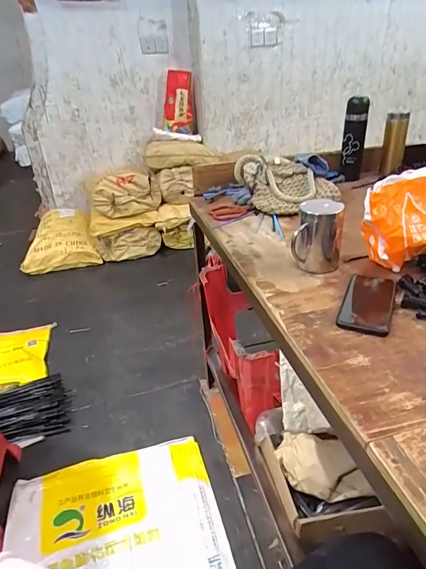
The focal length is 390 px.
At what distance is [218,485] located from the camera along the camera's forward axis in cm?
117.6

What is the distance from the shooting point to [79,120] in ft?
8.085

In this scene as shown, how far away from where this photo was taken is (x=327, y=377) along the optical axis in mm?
504

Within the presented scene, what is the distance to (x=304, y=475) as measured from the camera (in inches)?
35.05

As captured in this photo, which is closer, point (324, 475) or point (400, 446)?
point (400, 446)

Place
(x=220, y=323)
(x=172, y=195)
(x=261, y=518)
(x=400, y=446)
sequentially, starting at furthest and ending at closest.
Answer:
1. (x=172, y=195)
2. (x=220, y=323)
3. (x=261, y=518)
4. (x=400, y=446)

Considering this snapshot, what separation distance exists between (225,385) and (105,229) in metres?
1.302

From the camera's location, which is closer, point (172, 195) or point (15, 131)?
point (172, 195)

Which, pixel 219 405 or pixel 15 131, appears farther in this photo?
pixel 15 131

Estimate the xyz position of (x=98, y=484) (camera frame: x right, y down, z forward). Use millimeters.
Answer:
(-335, 585, 1147)

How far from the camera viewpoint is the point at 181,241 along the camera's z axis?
2.375m

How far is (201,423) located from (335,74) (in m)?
2.170

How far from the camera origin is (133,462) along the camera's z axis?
4.002 ft

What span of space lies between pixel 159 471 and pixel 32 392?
56.2 centimetres

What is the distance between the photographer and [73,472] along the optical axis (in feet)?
3.870

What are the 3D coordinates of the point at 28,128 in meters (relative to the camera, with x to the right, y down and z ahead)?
(-1.102, -0.926, 2.335)

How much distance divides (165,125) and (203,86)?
345 mm

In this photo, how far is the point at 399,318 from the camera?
597mm

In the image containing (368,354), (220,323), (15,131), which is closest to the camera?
(368,354)

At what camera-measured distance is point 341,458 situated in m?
0.869

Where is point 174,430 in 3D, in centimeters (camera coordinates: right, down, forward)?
(-13.0, 48.8, 130.6)

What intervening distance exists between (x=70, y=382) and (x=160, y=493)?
59.1 cm

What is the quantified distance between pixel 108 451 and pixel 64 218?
1.672m
